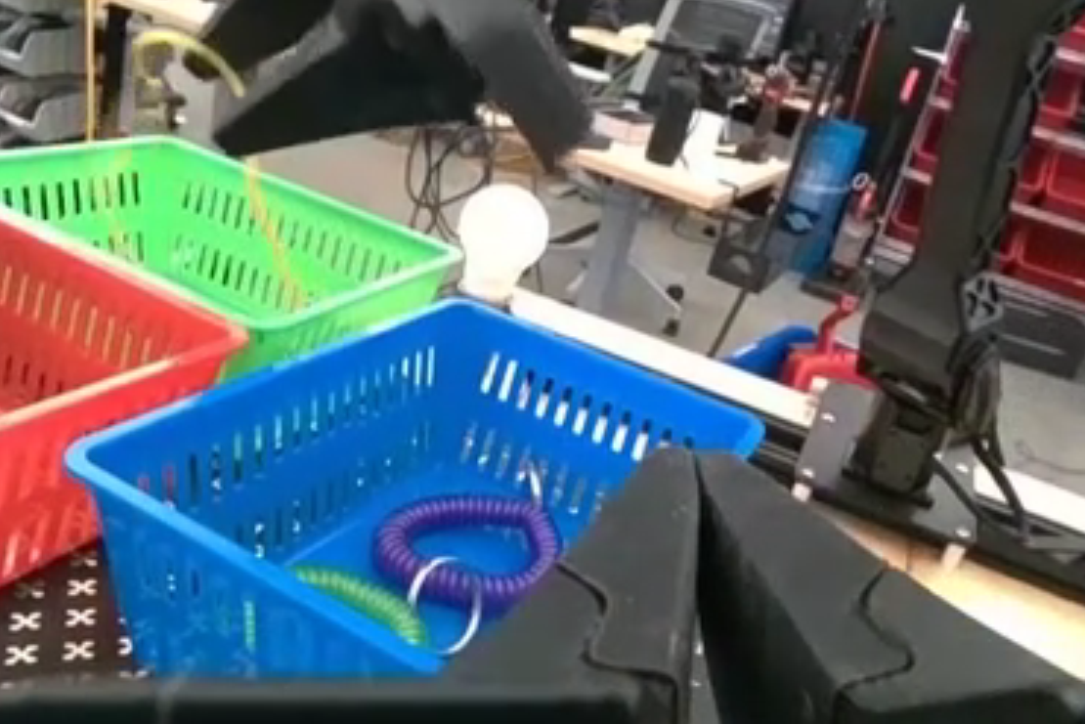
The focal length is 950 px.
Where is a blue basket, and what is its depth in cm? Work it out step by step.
Pixel: (253, 482)
Endpoints: (122, 606), (690, 392)
Apparent size = √((690 − 122)² + (606 − 392)²) = 607 px
Real size ≈ 16.2 cm
Distance from the camera = focal length × real size / apparent size = 950 × 16.2 / 607 = 25.4 cm
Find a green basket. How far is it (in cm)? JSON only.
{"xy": [142, 194], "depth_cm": 39.1}
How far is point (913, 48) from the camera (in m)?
3.90
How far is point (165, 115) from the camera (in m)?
3.20
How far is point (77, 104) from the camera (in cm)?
265.4
